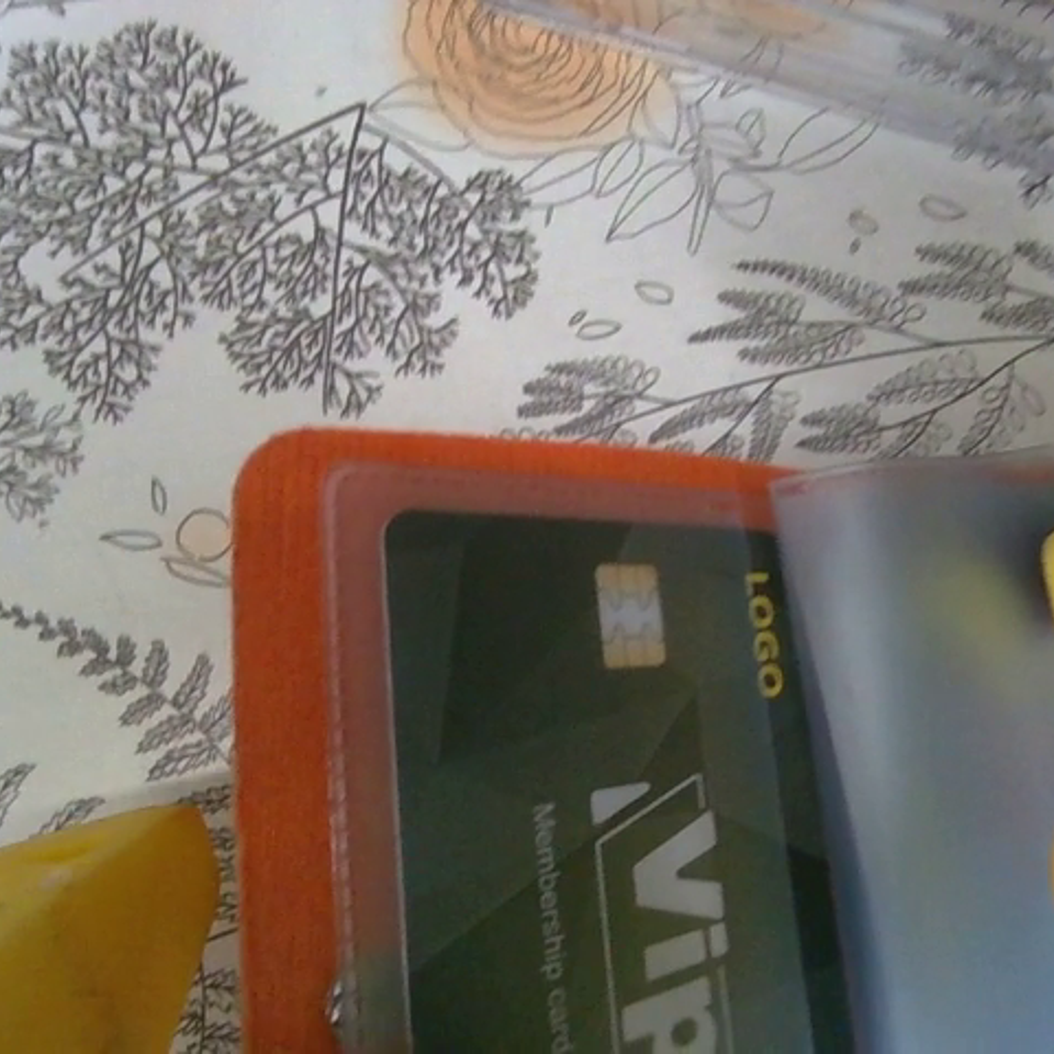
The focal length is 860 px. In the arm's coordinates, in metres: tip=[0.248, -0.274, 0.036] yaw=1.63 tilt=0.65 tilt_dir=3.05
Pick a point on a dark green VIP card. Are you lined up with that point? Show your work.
Dark green VIP card: at (545, 813)
Going straight down, the gripper lands at: (626, 833)
Offset right in the image ≈ -0.009 m
Offset up in the image ≈ 0.003 m
Image right, in the arm's axes = (cos(yaw), sin(yaw)) = (cos(1.63), sin(1.63)) = (-0.059, 0.998)
Image up, in the arm's axes = (-sin(yaw), cos(yaw)) = (-0.998, -0.059)
Move = offset right · image right + offset up · image up = -0.009 · (-0.059, 0.998) + 0.003 · (-0.998, -0.059) = (-0.002, -0.009) m
Goal = tip + move = (0.248, -0.274) + (-0.002, -0.009) = (0.246, -0.283) m
Length of the move = √((-0.002)² + (-0.009)²) = 0.009 m
Lined up (within 0.02 m)? 0.009 < 0.02, so yes
